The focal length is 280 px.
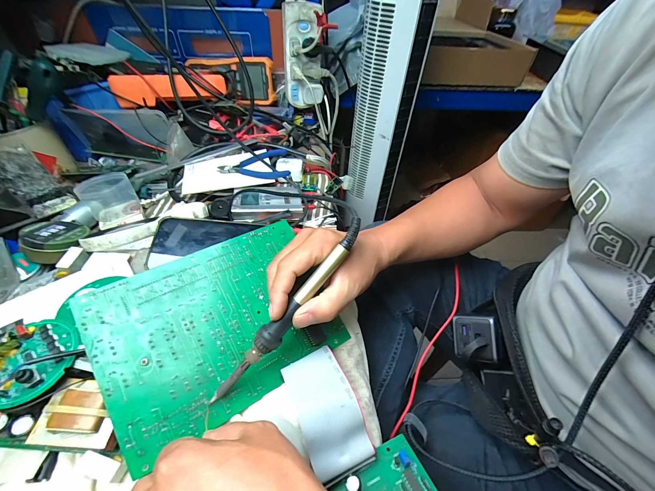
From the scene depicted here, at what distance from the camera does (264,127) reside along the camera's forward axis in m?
0.558

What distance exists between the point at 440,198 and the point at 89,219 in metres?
0.488

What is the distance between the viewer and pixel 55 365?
0.237 meters

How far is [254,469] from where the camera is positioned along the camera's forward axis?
6.06 inches

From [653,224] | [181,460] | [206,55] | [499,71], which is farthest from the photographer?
[499,71]

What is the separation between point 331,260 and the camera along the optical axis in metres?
0.253

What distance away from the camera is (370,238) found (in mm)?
309

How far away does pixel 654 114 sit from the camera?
7.43 inches

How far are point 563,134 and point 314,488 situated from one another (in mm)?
340

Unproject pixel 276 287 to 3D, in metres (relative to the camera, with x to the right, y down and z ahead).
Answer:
(-0.044, 0.036, 0.241)

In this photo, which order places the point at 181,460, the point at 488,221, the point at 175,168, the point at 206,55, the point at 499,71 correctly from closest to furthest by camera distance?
the point at 181,460 → the point at 488,221 → the point at 175,168 → the point at 206,55 → the point at 499,71

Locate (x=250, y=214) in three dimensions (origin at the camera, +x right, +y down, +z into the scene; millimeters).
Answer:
(-113, -45, 413)

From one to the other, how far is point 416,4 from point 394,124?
21.2cm

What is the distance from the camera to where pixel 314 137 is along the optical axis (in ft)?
2.051

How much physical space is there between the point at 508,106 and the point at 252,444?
39.41 inches

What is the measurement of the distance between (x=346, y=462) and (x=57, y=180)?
57.5 centimetres

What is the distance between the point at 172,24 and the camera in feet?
1.685

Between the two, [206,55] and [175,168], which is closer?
[175,168]

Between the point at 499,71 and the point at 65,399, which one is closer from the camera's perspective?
the point at 65,399

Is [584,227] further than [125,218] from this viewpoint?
No

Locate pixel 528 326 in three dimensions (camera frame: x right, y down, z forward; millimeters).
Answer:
(223, 89, 313)

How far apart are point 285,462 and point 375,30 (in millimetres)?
707

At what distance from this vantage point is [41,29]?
0.504 metres
